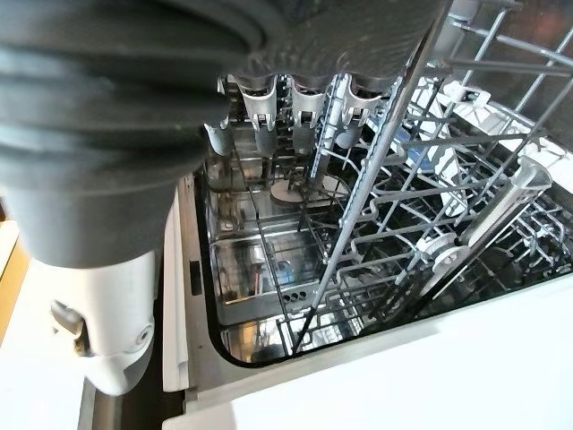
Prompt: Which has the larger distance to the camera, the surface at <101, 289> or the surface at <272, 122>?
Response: surface at <272, 122>

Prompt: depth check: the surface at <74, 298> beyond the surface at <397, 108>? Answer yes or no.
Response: No.

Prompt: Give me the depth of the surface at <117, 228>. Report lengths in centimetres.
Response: 6.1

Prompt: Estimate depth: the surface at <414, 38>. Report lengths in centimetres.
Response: 7.2

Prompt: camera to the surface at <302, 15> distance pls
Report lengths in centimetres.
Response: 6.0

